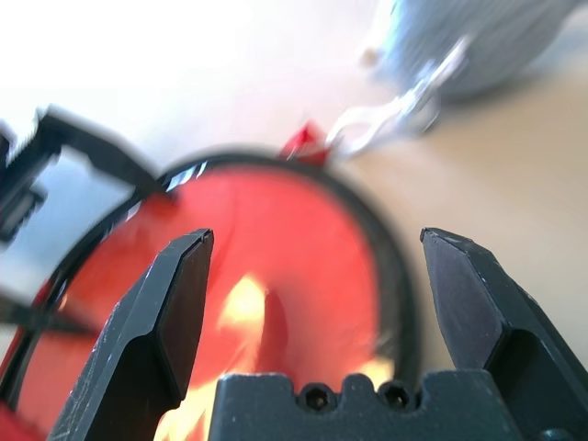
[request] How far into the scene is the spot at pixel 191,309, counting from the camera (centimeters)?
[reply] Around 9.6 centimetres
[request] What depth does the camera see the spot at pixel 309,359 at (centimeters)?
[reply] Around 14.9 centimetres
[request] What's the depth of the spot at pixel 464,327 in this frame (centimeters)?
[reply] Around 9.1 centimetres
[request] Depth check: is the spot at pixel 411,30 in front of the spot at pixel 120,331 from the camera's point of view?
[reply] No
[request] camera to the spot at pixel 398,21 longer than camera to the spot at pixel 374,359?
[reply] Yes
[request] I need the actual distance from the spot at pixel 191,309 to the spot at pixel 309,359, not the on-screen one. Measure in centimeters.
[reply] Around 7.1 centimetres
